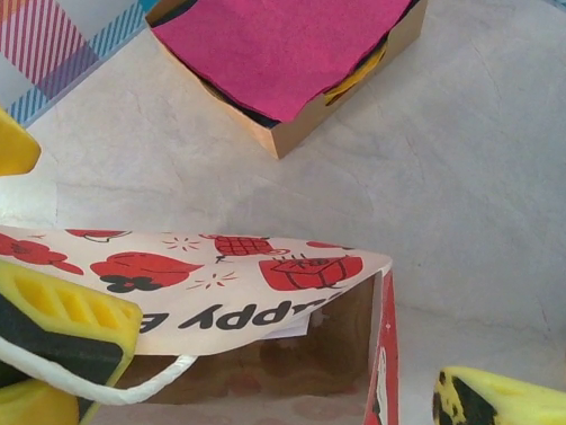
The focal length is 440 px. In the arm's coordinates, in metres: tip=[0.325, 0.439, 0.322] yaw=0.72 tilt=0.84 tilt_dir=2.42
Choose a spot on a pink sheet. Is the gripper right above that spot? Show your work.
Pink sheet: at (290, 26)
Going straight down, the gripper lands at: (303, 397)
Offset right in the image ≈ 0.008 m (as if seen from straight overhead; perspective puts the point's pixel left of the landing spot)
Offset up in the image ≈ 0.344 m
Image right, in the arm's axes = (cos(yaw), sin(yaw)) = (cos(0.72), sin(0.72)) = (0.752, 0.659)
Image up, in the arm's axes = (-sin(yaw), cos(yaw)) = (-0.659, 0.752)
Move = offset right × image right + offset up × image up = 0.008 × (0.752, 0.659) + 0.344 × (-0.659, 0.752) = (-0.221, 0.264) m
Target = tip + move = (0.325, 0.439) + (-0.221, 0.264) = (0.104, 0.703) m
Distance to move = √((-0.221)² + 0.264²) = 0.344 m
Lined up (within 0.02 m)? 0.344 ≥ 0.02, so no
